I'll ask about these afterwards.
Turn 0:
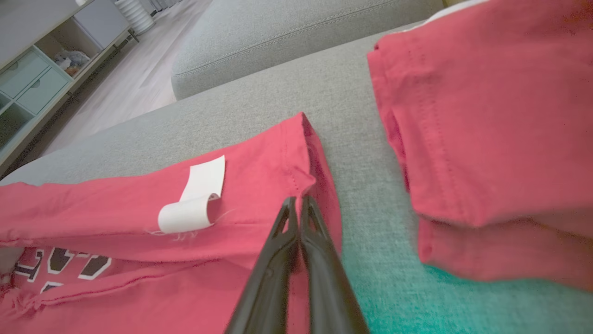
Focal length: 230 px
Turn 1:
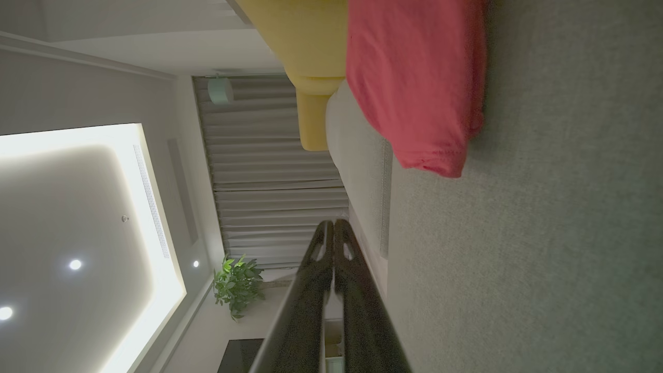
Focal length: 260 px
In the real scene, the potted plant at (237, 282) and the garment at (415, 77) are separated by 3.570 metres, point to point.
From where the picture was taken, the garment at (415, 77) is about 0.185 metres away.
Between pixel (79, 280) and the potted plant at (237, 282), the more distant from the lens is the potted plant at (237, 282).
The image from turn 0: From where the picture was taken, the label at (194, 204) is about 0.119 metres away.
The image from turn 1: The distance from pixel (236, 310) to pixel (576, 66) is 3.741 metres.
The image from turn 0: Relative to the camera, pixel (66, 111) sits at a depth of 1.905 metres.
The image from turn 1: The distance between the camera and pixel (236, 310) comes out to 3.185 metres.
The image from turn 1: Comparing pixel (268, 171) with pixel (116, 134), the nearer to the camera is pixel (116, 134).
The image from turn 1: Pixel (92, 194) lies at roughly 2.079 metres from the camera.
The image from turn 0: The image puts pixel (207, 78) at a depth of 0.452 metres.
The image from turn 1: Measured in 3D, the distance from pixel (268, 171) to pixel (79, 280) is 2.346 metres.
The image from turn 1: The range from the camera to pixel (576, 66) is 0.109 metres.
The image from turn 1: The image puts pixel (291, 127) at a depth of 3.604 metres.
